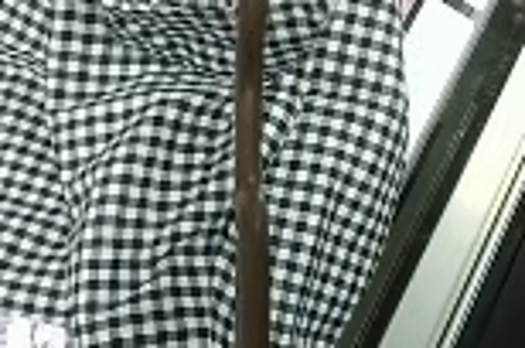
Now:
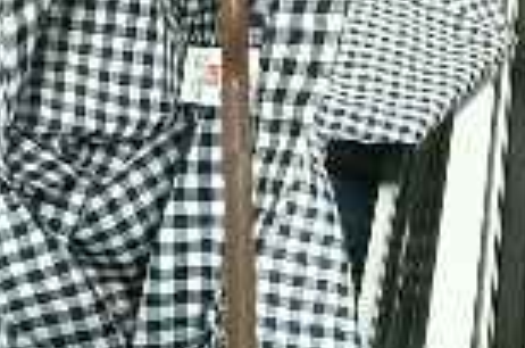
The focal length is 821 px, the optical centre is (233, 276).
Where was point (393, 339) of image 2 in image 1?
[486, 55]
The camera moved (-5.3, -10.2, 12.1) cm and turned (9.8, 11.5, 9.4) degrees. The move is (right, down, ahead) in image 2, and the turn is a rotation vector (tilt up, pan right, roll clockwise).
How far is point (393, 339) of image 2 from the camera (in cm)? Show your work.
Same point in image 1: (486, 55)
Lens distortion: small
Corrected for the turn = (486, 55) rotated by (-9.8, -11.5, -9.4) degrees = (284, 183)
Parallax in y = 183 - 339 = -156 px
Pixels from centre = 183 - 276 = -93 px
Depth = (focal length * move down - pixels from centre * move ahead) / parallax = (821 * (-10.2) - (-93) * 12.1) / (-156) = (-8374.2 - (-1125.3)) / (-156) = -7248.9 / (-156) = 46.5 cm
